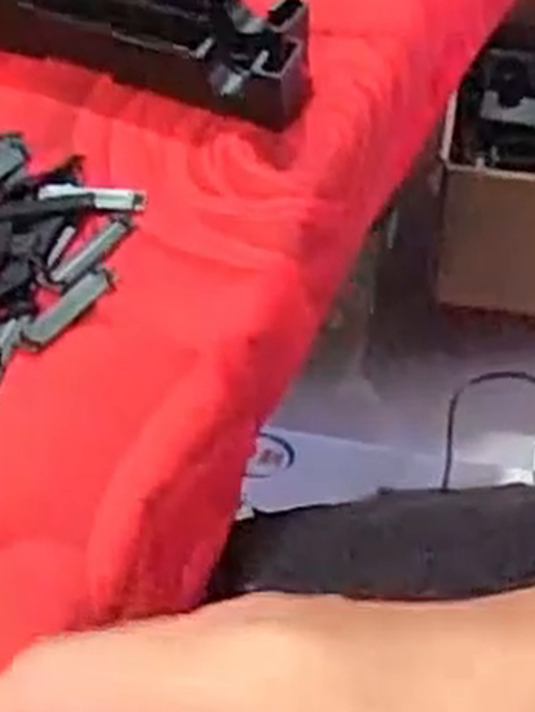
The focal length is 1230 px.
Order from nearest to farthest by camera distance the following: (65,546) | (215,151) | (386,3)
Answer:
(65,546), (215,151), (386,3)

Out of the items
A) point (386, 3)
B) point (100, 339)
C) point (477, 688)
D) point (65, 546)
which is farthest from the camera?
point (386, 3)

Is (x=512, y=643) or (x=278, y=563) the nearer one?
(x=512, y=643)

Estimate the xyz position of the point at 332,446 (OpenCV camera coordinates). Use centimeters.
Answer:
(4.7, 6.5, 88.9)

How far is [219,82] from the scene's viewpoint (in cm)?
50.9

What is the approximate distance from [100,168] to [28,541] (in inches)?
6.41

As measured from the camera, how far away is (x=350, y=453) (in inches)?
35.08

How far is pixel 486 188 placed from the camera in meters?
0.966

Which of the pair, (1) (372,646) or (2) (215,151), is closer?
(1) (372,646)

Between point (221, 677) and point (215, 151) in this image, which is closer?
point (221, 677)

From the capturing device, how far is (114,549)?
1.267 ft

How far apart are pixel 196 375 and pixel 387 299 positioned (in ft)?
1.918

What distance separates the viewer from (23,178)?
486 mm

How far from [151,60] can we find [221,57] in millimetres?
30

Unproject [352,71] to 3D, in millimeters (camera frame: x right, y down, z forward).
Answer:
(36, -122, 524)

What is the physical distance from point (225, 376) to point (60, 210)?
0.100 m

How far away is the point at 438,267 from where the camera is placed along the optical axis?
0.986 m

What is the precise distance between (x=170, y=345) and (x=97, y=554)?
0.083 meters

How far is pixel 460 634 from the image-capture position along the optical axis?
23.8 cm

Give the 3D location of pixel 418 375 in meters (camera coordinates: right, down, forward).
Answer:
(0.126, 0.016, 1.030)

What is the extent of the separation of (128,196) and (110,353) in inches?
2.99

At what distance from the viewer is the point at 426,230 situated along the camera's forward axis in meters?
0.978

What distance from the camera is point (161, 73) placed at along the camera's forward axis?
1.683 feet
